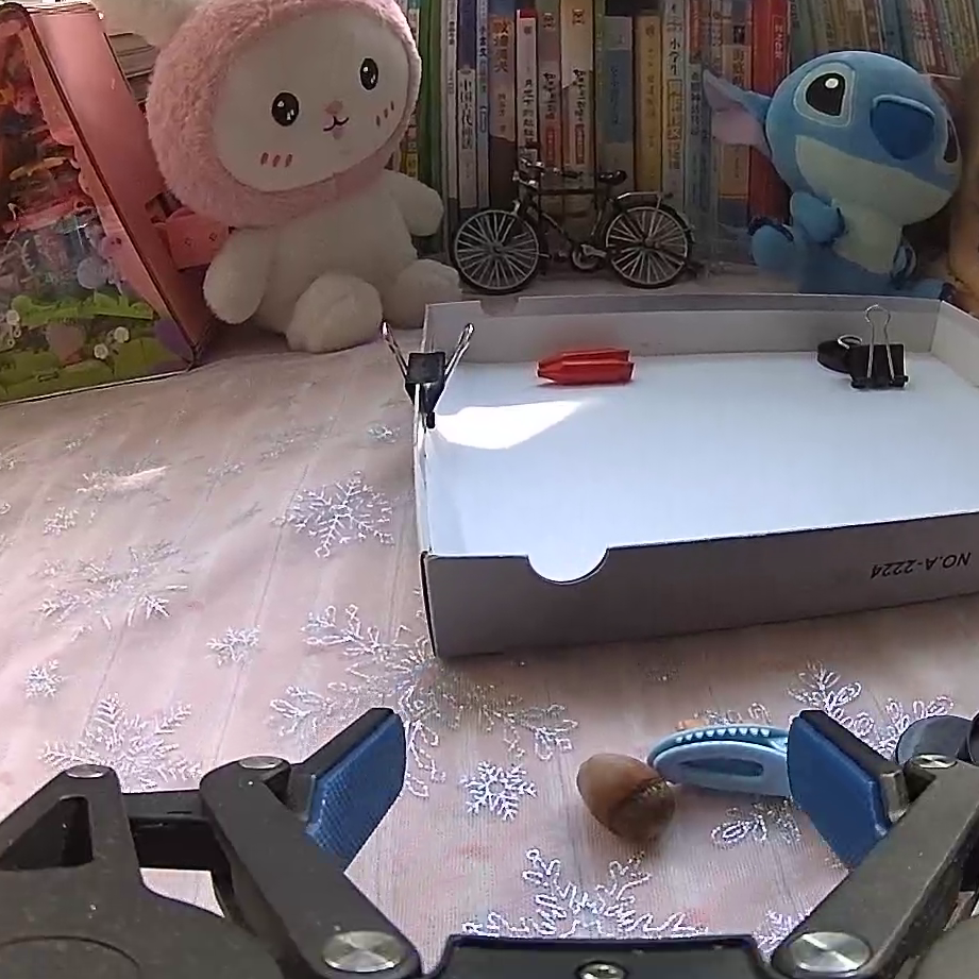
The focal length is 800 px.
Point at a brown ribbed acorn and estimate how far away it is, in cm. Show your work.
Position in the image: (630, 793)
Edge pixels: (583, 763), (663, 827)
Span in the image = sqrt((663 - 583)^2 + (827 - 763)^2) = 102 px
Physical span: about 2.3 cm
Depth = focal length * physical span / span in the image = 800 * 2.3 / 102 = 18.0 cm
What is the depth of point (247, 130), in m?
0.341
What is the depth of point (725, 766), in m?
0.176
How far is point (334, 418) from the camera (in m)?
0.349
